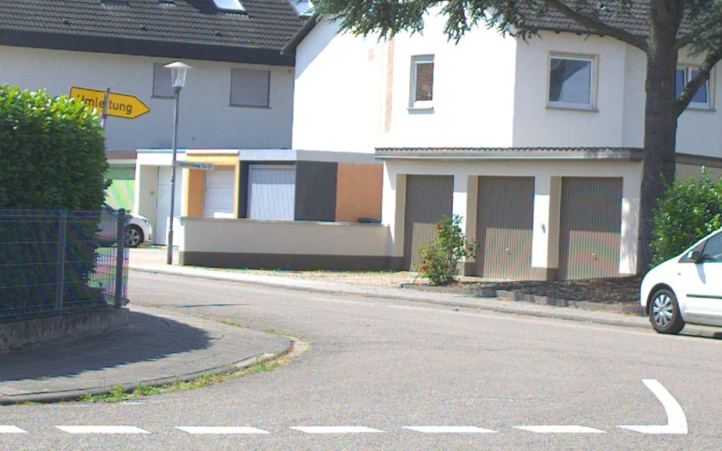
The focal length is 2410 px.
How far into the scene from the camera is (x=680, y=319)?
31.8 m

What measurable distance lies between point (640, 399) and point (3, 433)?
6.08 metres

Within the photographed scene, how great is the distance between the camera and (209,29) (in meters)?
78.3

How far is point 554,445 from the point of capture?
14565 mm

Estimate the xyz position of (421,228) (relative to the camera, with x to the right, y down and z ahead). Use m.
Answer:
(1.34, 0.07, 53.39)

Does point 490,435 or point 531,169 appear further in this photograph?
point 531,169

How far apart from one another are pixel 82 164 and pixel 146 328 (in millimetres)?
2298

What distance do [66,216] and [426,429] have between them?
29.0ft

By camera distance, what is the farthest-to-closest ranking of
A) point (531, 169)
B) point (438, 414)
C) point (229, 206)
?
point (229, 206), point (531, 169), point (438, 414)

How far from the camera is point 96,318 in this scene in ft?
79.2

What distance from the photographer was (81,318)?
2366cm

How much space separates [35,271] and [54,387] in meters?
4.54

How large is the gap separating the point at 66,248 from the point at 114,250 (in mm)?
1158

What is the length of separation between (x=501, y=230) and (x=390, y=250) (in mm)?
3338

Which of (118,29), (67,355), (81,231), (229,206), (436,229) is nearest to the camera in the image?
(67,355)

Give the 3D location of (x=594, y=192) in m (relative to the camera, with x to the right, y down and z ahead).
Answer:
(4.64, -0.66, 47.96)

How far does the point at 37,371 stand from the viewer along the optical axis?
64.7ft

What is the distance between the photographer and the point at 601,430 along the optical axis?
15.6 meters

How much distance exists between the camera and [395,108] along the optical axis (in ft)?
215

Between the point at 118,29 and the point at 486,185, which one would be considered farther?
the point at 118,29

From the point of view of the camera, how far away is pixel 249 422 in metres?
15.6

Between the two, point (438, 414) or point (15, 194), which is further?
point (15, 194)

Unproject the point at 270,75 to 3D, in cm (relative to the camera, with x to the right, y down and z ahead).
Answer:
(-300, -494, 7990)
